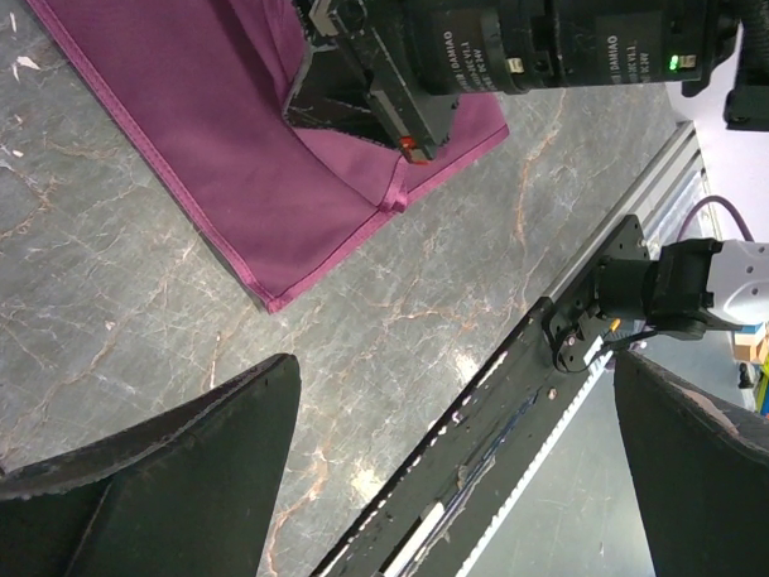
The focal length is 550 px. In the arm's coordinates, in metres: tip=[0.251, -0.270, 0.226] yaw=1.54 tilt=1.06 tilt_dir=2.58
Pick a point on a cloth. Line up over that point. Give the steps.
Cloth: pixel (186, 52)
Where the gripper would land: (199, 316)
Gap right in the image: about -0.005 m
Gap up in the image: about 0.146 m
Image right, in the arm's axes = (cos(yaw), sin(yaw)) = (cos(1.54), sin(1.54)) = (0.031, 1.000)
Image up, in the arm's axes = (-sin(yaw), cos(yaw)) = (-1.000, 0.031)
Move = gap right * image right + gap up * image up = -0.005 * (0.031, 1.000) + 0.146 * (-1.000, 0.031) = (-0.146, 0.000) m
Goal = tip + move = (0.251, -0.270) + (-0.146, 0.000) = (0.105, -0.270) m
Distance to move = sqrt((-0.146)^2 + 0.000^2) = 0.146 m
Already lined up (within 0.02 m)? 0.146 >= 0.02, so no
